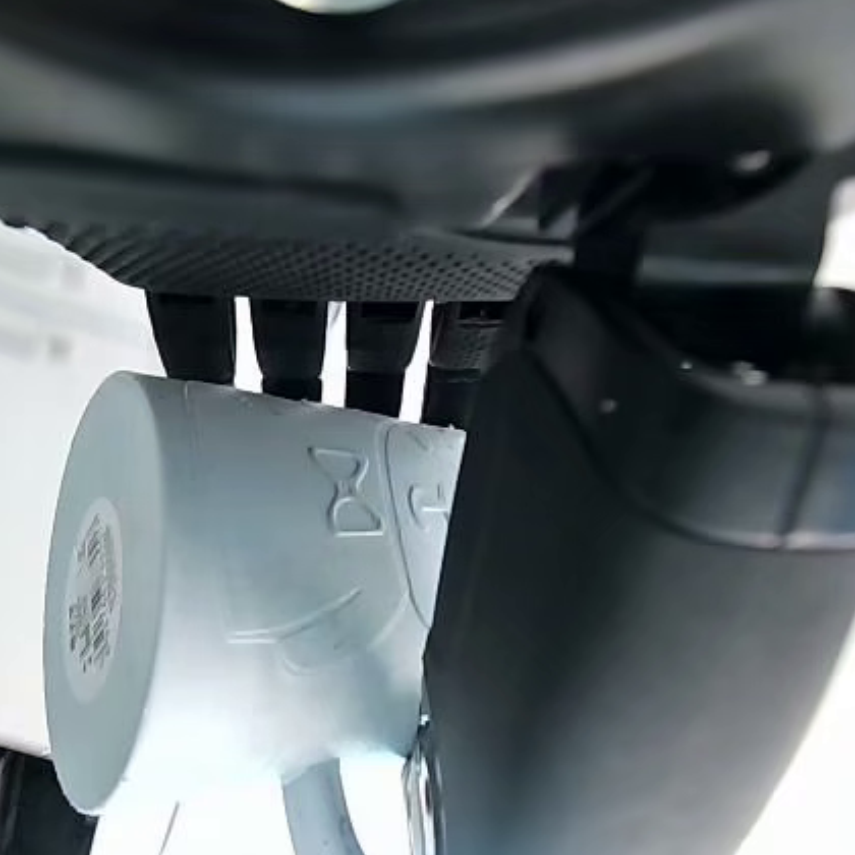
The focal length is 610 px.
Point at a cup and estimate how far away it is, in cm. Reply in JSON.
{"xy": [239, 593], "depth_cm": 8.7}
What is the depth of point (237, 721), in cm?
8.8
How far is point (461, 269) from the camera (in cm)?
7.6
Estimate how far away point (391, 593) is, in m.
0.097
